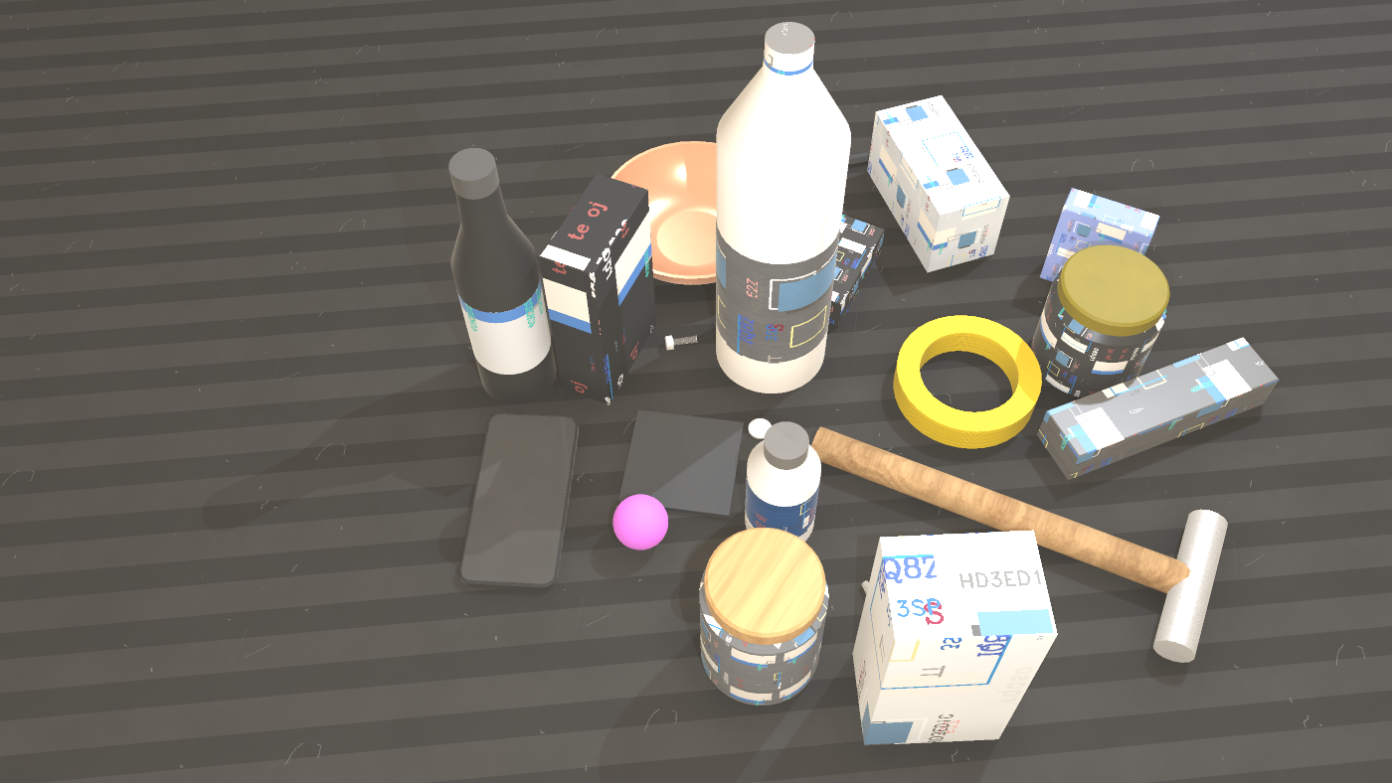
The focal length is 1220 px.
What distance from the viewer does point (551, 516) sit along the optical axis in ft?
2.933

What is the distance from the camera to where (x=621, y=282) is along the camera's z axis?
89.1 cm

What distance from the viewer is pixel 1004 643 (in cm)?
67.2

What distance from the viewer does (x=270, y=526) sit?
902 millimetres

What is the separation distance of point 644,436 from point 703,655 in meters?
0.193

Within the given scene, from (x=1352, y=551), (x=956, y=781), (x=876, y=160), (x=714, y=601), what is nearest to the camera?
(x=714, y=601)

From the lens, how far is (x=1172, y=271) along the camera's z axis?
40.59 inches

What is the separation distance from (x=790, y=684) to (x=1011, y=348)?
334 millimetres

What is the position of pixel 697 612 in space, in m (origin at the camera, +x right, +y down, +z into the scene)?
(0.001, 0.155, 0.858)

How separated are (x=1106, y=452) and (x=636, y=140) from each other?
1.660ft

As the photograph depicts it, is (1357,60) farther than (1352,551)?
Yes

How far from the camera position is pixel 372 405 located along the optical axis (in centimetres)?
96.2

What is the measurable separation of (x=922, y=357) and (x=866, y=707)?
0.974 ft

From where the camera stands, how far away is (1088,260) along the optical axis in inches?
36.02

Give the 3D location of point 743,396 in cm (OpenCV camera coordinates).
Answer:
(3.7, 0.4, 96.3)

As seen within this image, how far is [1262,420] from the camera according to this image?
3.097 feet

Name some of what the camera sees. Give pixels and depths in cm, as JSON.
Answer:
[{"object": "bottle", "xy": [783, 481], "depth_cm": 81.8}]

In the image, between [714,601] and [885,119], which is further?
[885,119]
